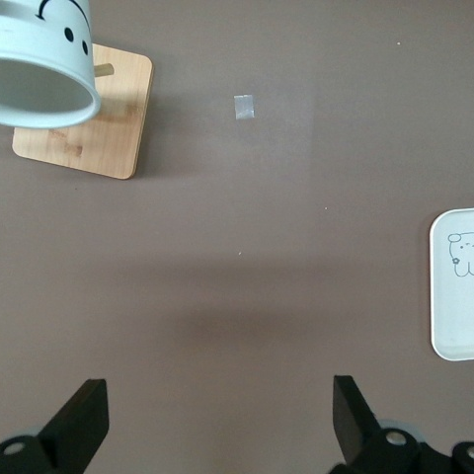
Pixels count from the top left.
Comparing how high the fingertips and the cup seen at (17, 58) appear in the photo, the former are lower.
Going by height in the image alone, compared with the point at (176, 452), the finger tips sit higher.
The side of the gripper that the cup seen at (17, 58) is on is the left.
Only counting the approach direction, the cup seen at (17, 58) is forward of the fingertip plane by 6 centimetres.
